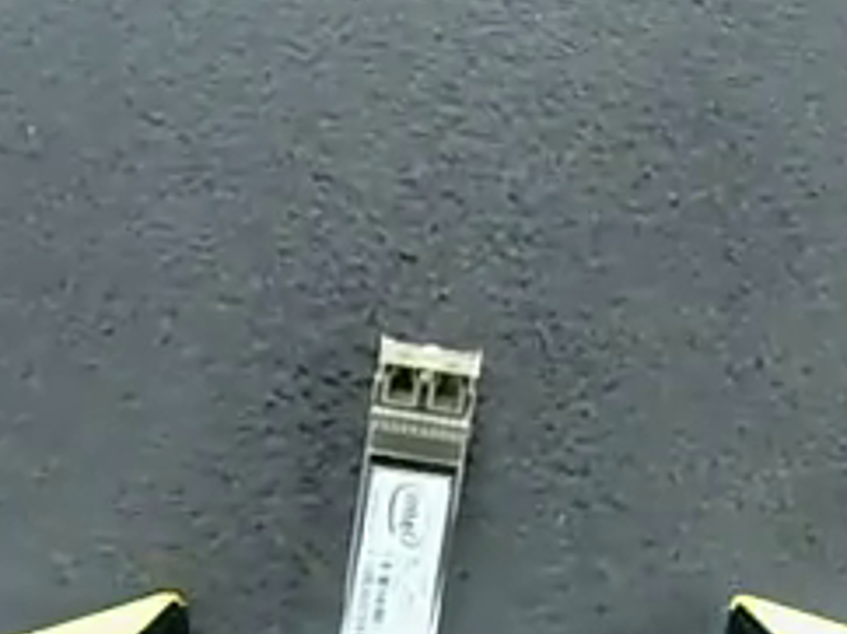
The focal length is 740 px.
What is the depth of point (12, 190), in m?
0.103
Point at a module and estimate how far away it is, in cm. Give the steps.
Position in the image: (404, 579)
Edge pixels: (355, 527), (448, 541)
Size in pixels = √((448 - 355)² + (541 - 527)²) = 94 px
True size ≈ 1.3 cm
Depth = focal length · true size / size in pixels = 740 · 1.3 / 94 = 10.2 cm
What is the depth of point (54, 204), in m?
0.103
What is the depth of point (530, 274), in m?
0.107
